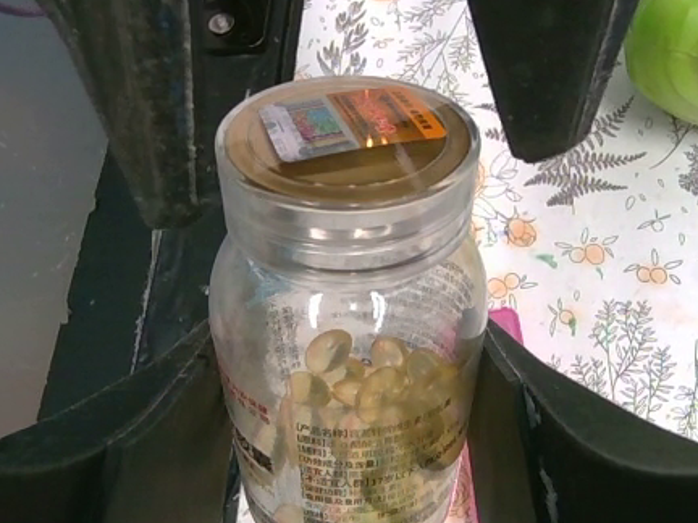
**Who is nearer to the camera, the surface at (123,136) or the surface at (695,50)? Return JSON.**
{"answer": "surface at (123,136)"}

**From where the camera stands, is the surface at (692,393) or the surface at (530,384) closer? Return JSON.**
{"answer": "surface at (530,384)"}

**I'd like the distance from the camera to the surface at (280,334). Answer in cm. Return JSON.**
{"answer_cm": 9.8}

